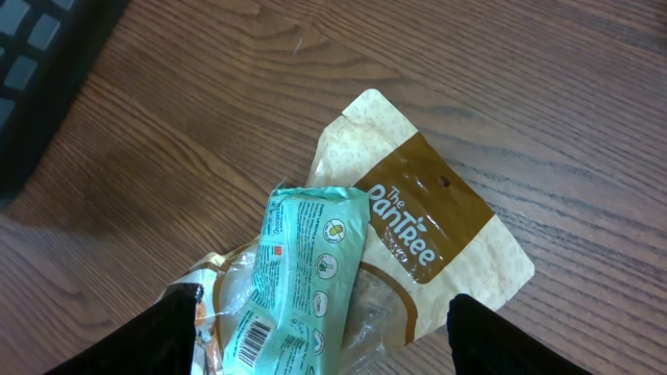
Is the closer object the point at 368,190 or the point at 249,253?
the point at 368,190

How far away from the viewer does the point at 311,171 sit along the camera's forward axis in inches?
8.93

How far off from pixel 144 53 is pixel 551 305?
36.5cm

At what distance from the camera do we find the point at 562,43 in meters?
0.218

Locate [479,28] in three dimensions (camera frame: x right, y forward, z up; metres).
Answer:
(0.103, 0.231, 0.108)

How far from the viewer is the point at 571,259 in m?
0.203

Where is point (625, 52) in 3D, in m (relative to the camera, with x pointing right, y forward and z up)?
(0.184, 0.208, 0.083)

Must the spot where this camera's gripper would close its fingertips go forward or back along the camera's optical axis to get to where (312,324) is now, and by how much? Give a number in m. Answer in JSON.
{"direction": "forward", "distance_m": 0.079}

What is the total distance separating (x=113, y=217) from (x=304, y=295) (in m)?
0.201

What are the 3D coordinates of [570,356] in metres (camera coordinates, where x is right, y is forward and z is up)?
(0.142, 0.197, -0.101)

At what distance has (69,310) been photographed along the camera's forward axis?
28.5 cm

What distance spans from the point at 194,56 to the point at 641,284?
349mm

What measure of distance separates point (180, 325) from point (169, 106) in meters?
0.243

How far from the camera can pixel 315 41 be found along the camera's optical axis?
25.9cm

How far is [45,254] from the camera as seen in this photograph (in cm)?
29.7

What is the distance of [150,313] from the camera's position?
7.7cm

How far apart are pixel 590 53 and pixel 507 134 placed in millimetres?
72

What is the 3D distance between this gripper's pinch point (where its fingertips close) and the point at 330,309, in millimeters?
82

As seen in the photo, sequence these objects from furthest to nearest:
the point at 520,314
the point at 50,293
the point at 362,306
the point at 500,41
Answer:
the point at 50,293, the point at 500,41, the point at 520,314, the point at 362,306

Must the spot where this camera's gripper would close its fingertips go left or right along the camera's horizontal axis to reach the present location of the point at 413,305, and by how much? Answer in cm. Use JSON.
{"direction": "right", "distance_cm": 4.6}

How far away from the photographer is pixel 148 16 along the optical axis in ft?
0.982

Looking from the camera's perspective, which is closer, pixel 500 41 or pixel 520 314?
pixel 520 314

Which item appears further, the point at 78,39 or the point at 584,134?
the point at 78,39

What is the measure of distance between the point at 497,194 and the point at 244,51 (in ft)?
0.715

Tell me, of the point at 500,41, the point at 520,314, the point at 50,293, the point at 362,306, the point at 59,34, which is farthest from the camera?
the point at 50,293

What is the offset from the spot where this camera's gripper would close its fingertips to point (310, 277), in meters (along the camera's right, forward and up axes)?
(-0.011, 0.086, -0.014)

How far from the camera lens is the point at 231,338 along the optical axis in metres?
0.204
